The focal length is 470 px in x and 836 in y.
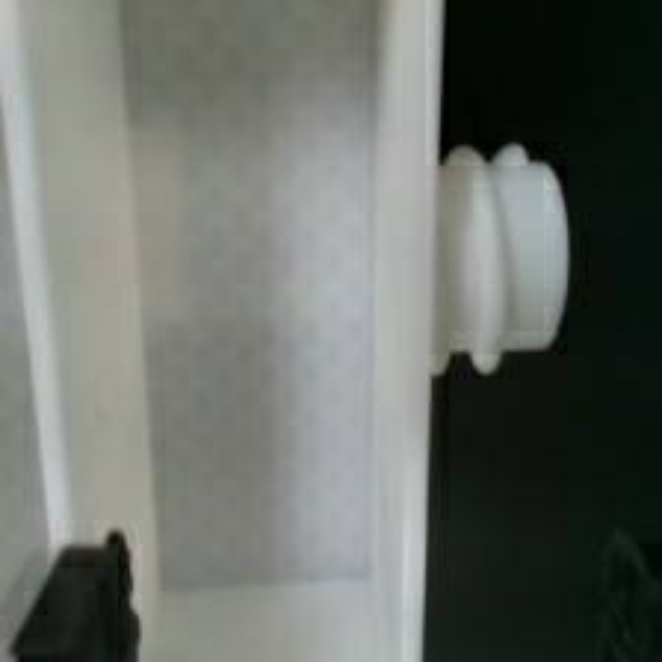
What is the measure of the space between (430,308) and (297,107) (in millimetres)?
47

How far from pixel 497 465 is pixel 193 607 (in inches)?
3.48

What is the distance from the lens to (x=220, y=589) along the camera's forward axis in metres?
0.132

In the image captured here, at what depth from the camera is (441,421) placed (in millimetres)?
128

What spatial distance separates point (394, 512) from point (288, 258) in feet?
0.146

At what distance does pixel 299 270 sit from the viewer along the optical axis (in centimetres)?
11.9

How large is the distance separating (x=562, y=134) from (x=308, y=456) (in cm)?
8.0

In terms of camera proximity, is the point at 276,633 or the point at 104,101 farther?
the point at 276,633

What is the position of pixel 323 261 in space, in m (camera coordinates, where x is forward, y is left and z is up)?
(0.119, 0.003, 0.009)

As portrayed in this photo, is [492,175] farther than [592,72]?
No

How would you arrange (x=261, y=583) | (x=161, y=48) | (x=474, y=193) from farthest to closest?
(x=261, y=583)
(x=161, y=48)
(x=474, y=193)

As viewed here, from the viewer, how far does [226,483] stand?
0.127 metres

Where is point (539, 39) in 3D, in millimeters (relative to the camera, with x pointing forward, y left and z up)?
(113, -49, 39)

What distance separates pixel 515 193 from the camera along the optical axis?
0.088m

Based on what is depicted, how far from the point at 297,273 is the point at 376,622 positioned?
0.188 feet

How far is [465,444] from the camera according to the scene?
0.425ft

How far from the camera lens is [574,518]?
13.5cm

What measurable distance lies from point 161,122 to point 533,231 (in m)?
0.084

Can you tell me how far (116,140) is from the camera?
10.8cm

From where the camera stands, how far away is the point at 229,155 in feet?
0.373

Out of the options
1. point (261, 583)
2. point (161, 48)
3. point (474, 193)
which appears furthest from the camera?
point (261, 583)

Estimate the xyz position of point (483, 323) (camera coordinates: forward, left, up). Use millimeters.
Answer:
(87, -27, 0)

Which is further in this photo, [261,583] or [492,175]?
[261,583]
